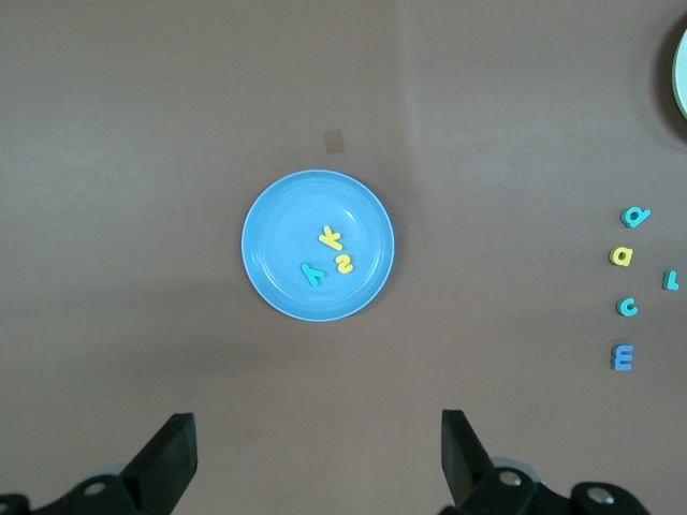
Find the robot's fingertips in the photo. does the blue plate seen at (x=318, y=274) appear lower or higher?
Higher
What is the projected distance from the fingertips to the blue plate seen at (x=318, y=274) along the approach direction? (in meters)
0.40 meters
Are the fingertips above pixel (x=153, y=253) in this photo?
No
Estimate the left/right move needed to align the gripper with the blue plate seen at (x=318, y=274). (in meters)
Left by 0.03 meters
